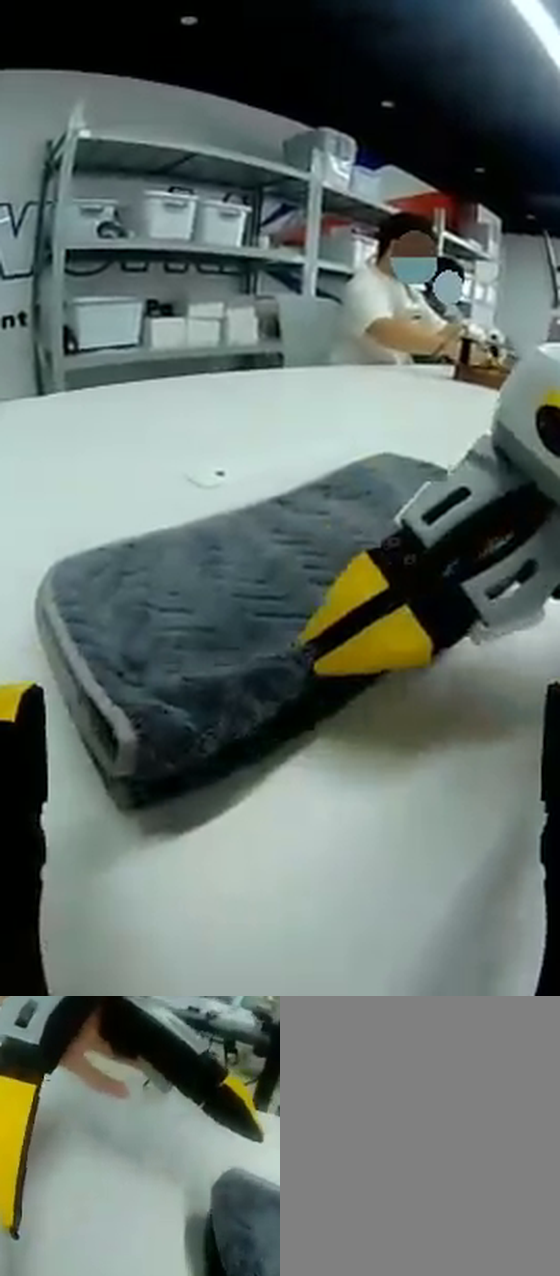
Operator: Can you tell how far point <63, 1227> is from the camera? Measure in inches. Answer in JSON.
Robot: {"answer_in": 7.0}
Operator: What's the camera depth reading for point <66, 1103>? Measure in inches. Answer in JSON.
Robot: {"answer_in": 13.1}
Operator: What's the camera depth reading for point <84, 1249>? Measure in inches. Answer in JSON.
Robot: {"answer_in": 6.5}
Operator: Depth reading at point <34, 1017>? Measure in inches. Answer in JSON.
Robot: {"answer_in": 4.8}
